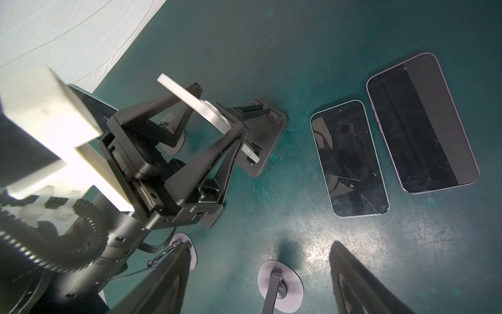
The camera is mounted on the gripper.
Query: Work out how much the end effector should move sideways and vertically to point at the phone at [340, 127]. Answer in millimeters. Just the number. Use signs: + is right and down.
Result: [+116, -5]
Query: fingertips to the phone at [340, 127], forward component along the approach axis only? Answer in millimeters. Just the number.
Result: 173
